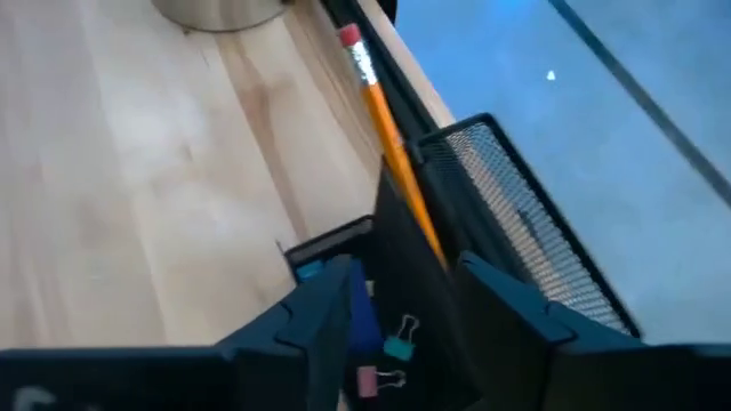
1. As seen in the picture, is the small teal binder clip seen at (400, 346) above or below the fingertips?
In the picture, the small teal binder clip seen at (400, 346) is below the fingertips.
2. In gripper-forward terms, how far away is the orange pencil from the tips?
Approx. 4.4 centimeters.
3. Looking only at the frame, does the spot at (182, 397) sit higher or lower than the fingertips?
In the frame, the spot at (182, 397) appears lower than the fingertips.
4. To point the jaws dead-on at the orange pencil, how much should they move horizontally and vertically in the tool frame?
Just 0.2 centimeters left and 2.3 centimeters up.
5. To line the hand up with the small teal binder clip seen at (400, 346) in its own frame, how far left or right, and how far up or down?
You'd move 0.3 centimeters right and 8.1 centimeters down.
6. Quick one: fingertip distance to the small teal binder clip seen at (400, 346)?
Distance is 10.1 centimeters.
